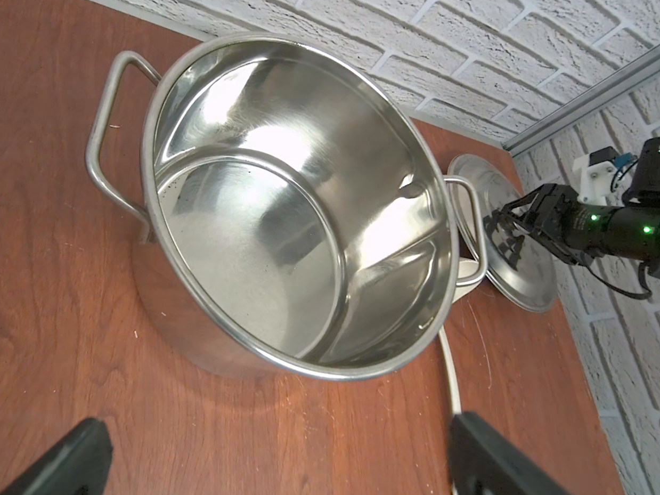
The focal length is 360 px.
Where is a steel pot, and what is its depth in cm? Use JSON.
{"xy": [295, 252], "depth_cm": 41.8}
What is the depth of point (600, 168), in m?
0.50
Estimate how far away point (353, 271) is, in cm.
41.8
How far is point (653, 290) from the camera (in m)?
0.58
